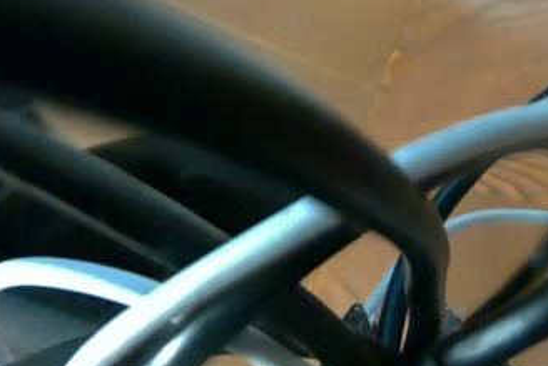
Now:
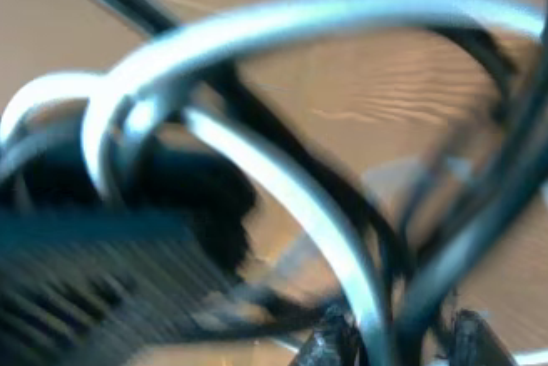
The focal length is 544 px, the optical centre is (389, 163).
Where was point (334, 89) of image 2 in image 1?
[390, 139]
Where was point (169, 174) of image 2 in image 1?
moved
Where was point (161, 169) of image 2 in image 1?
moved
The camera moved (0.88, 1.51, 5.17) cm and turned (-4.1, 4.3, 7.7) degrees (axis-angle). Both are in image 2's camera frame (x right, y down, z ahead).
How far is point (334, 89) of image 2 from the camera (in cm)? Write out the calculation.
In image 1: (390, 139)
Lens distortion: small
With the camera's turn undone = (390, 139) rotated by (4.1, -4.3, -7.7) degrees = (343, 103)
Disparity in y = 103 - 89 = 14 px
Pixels from centre = 103 - 163 = -60 px
Depth = (focal length * move down - pixels from centre * move ahead) / disparity = (544 * 1.51 - (-60) * 5.17) / 14 = (821.44 - (-310.2)) / 14 = 1131.64 / 14 = 80.8 cm
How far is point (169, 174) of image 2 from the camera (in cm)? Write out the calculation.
In image 1: it moved, so can't triangulate
Depth: about 9.3 cm
